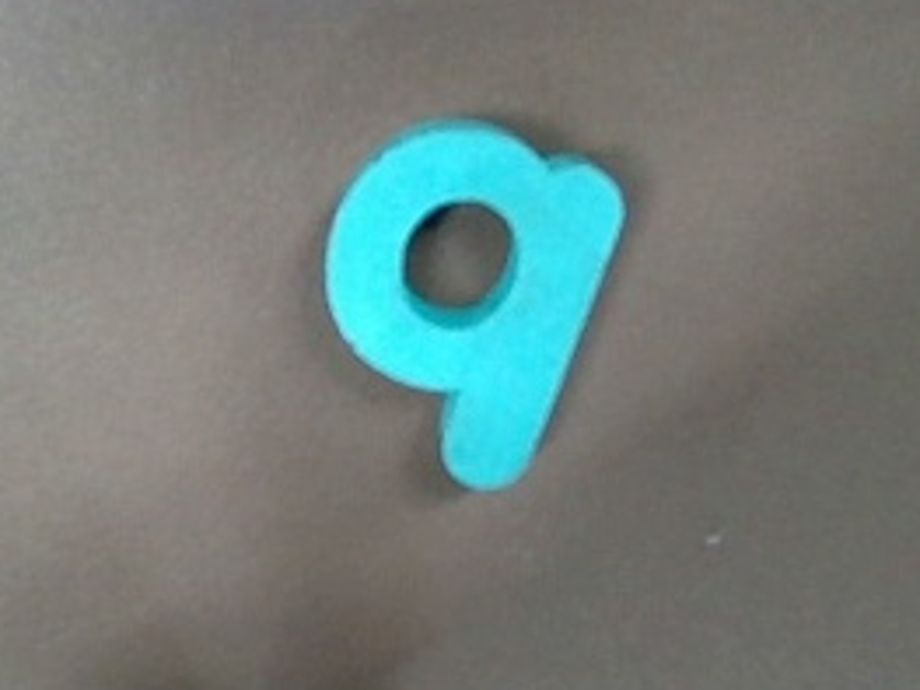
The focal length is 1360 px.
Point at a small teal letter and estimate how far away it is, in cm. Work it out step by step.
Location: (498, 352)
Edges: (327, 249), (576, 342)
Span in pixels = sqrt((576 - 327)^2 + (342 - 249)^2) = 266 px
Real span ≈ 2.5 cm
Depth = focal length * real span / span in pixels = 1360 * 2.5 / 266 = 12.8 cm
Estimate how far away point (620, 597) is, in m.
0.144
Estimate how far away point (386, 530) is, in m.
0.140
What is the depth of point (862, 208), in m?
0.129
